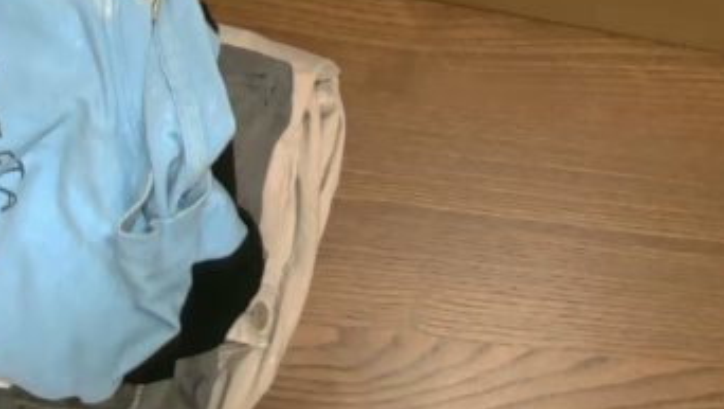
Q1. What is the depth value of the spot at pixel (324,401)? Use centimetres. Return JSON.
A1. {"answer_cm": 44.2}

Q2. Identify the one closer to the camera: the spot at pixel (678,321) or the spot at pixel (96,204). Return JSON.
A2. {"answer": "spot at pixel (96,204)"}

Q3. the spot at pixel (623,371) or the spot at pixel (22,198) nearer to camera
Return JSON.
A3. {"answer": "spot at pixel (22,198)"}

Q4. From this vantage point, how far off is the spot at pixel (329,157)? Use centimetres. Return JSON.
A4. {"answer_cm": 46.2}

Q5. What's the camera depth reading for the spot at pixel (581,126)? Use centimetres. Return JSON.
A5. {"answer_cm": 50.9}

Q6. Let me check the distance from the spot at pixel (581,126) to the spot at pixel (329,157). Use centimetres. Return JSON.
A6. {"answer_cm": 19.5}

